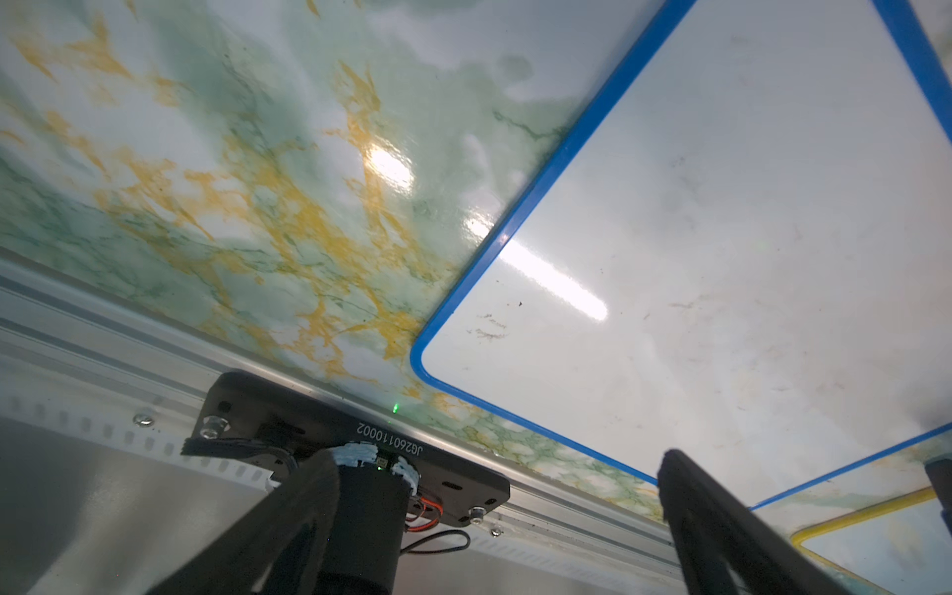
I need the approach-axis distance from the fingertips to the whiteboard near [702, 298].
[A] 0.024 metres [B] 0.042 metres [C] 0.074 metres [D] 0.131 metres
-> C
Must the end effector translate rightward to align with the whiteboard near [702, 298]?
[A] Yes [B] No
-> A
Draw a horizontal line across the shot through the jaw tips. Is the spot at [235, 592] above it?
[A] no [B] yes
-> A
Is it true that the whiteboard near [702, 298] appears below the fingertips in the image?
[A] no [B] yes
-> A
